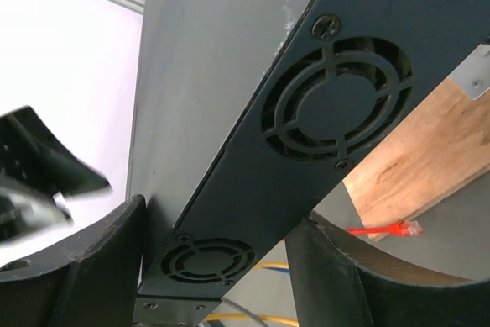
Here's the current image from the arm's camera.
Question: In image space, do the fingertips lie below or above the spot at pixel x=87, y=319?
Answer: above

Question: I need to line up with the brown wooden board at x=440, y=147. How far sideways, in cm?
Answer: right: 22.6 cm

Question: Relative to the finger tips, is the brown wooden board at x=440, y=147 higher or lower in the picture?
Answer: higher

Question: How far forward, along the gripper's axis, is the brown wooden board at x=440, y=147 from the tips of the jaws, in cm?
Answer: 14.2 cm

